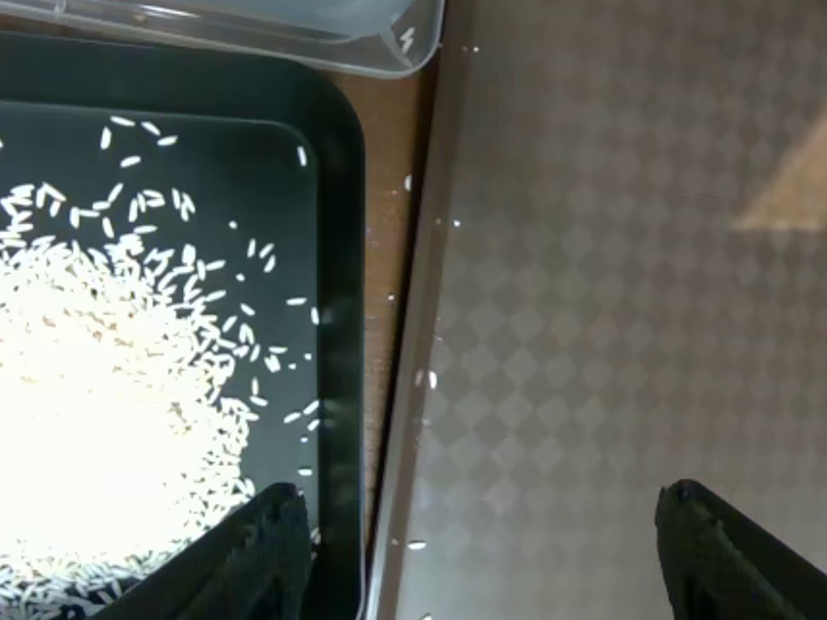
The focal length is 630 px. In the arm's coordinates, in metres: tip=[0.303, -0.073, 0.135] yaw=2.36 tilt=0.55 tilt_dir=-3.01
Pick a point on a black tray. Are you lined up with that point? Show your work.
Black tray: at (248, 107)
Where the gripper would land: (341, 377)
Error right in the image ≈ -0.031 m
Error up in the image ≈ 0.092 m
Image right, in the arm's axes = (cos(yaw), sin(yaw)) = (cos(2.36), sin(2.36)) = (-0.710, 0.704)
Image up, in the arm's axes = (-sin(yaw), cos(yaw)) = (-0.704, -0.710)
Move = error right × image right + error up × image up = -0.031 × (-0.710, 0.704) + 0.092 × (-0.704, -0.710) = (-0.043, -0.087) m
Goal = tip + move = (0.303, -0.073) + (-0.043, -0.087) = (0.260, -0.160) m
Distance to move = √((-0.043)² + (-0.087)²) = 0.097 m
Lined up (within 0.02 m)? 0.097 ≥ 0.02, so no
